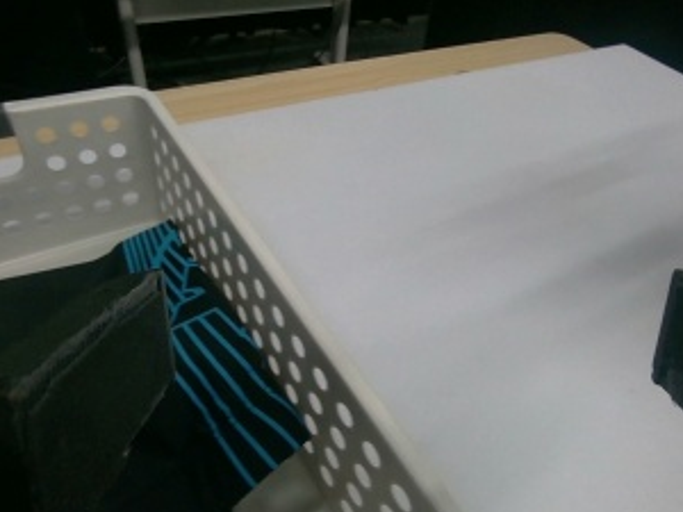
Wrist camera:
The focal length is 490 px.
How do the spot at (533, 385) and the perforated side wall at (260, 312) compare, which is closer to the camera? perforated side wall at (260, 312)
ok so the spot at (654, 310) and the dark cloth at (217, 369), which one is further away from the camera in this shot spot at (654, 310)
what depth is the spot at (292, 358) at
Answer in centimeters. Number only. 18.1
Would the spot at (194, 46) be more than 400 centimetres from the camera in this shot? No.
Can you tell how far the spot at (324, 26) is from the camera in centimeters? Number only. 221.6
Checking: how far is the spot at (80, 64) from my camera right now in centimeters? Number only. 131.6
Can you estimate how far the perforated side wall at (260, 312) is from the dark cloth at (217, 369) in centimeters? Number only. 2.8
